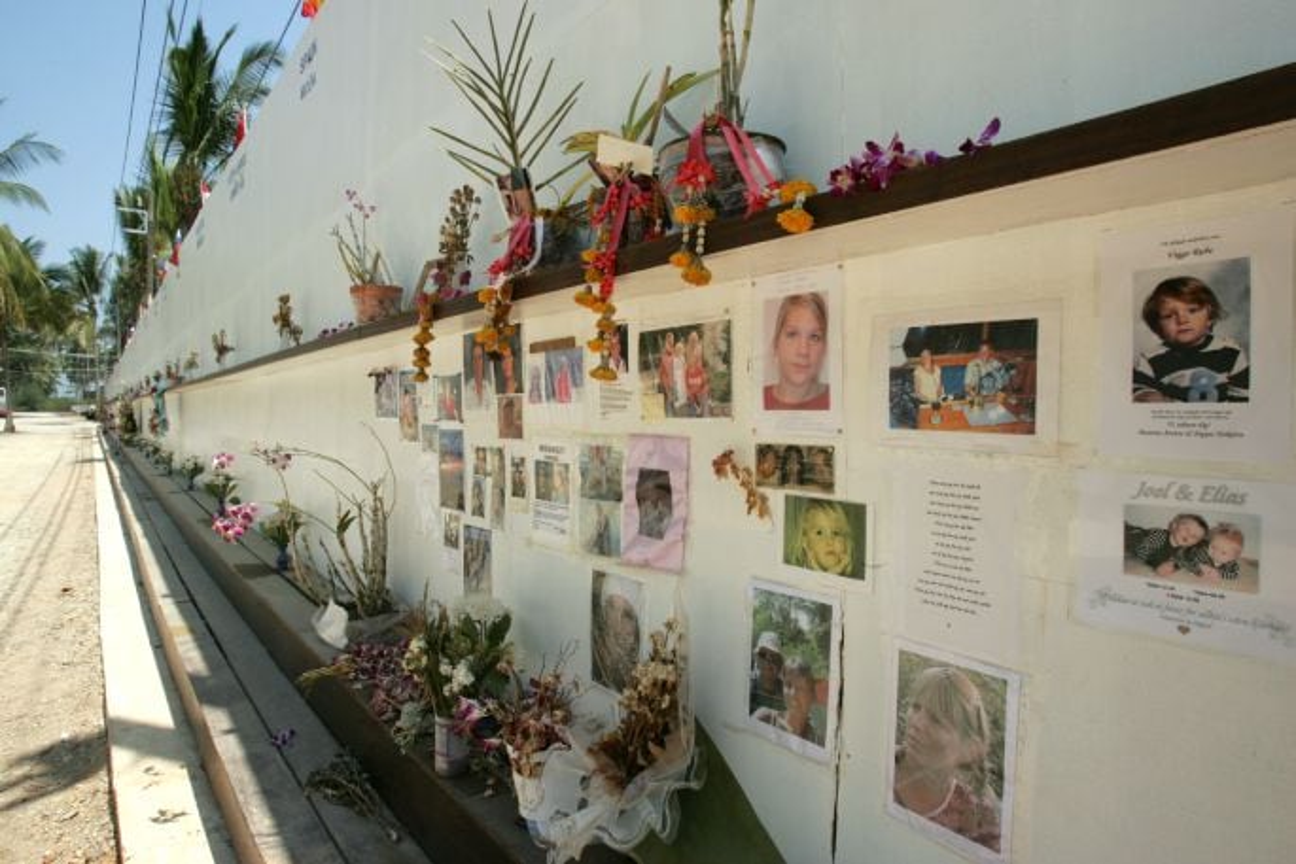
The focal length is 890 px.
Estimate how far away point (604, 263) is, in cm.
163.9
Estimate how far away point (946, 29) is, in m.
1.352
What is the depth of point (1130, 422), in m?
1.158
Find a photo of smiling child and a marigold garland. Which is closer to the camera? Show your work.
Photo of smiling child: pixel (1194, 337), depth ~ 110.8 cm
Marigold garland: pixel (606, 259), depth ~ 163.7 cm
Compare the depths: 110.8 < 163.7
Closer to the camera: photo of smiling child
